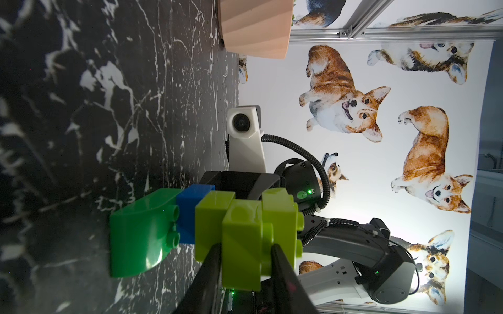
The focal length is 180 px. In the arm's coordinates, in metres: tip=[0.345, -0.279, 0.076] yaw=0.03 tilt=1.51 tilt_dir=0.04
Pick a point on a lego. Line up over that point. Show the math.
Lego: at (144, 234)
Spot straight below the gripper: (155, 248)
Gap right in the image: about -0.002 m
Gap up in the image: about 0.012 m
Image right, in the arm's axes = (cos(yaw), sin(yaw)) = (cos(0.03), sin(0.03)) = (1.000, 0.030)
Image up, in the arm's axes = (-sin(yaw), cos(yaw)) = (-0.030, 1.000)
Move = gap right * image right + gap up * image up = -0.002 * (1.000, 0.030) + 0.012 * (-0.030, 1.000) = (-0.002, 0.012) m
New position = tip + move = (0.345, -0.279) + (-0.002, 0.012) = (0.343, -0.267) m
Distance to move = sqrt((-0.002)^2 + 0.012^2) = 0.012 m
Already lined up (within 0.02 m)? 0.012 < 0.02, so yes
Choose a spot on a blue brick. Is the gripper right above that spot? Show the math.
Blue brick: at (194, 193)
Spot straight below the gripper: (155, 248)
Gap right in the image: about 0.030 m
Gap up in the image: about 0.013 m
Image right, in the arm's axes = (cos(yaw), sin(yaw)) = (cos(0.03), sin(0.03)) = (1.000, 0.030)
Image up, in the arm's axes = (-sin(yaw), cos(yaw)) = (-0.030, 1.000)
Move = gap right * image right + gap up * image up = 0.030 * (1.000, 0.030) + 0.013 * (-0.030, 1.000) = (0.030, 0.014) m
New position = tip + move = (0.345, -0.279) + (0.030, 0.014) = (0.375, -0.265) m
Distance to move = sqrt(0.030^2 + 0.014^2) = 0.033 m
Lined up (within 0.02 m)? 0.033 >= 0.02, so no
